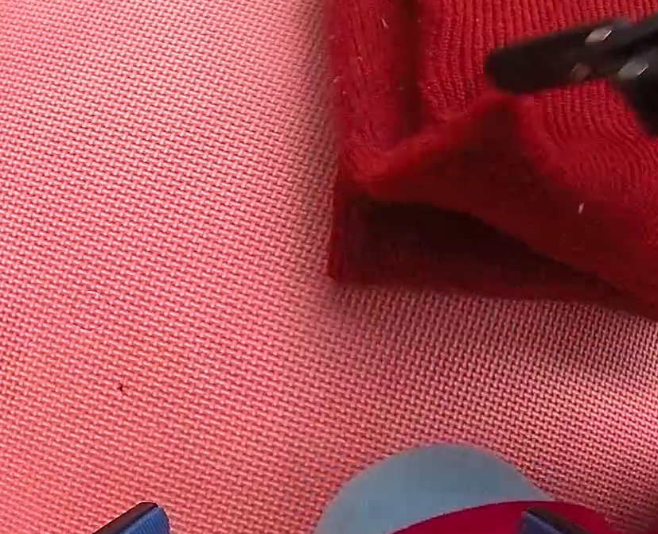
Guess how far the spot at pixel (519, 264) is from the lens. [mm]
Somewhere near 374 mm.
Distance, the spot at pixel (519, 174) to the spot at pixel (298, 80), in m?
Estimated: 0.160 m.
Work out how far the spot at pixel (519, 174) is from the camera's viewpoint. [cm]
Estimated at 30.3 cm.
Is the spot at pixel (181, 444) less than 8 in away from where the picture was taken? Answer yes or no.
No.
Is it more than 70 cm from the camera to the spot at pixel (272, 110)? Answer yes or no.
No.
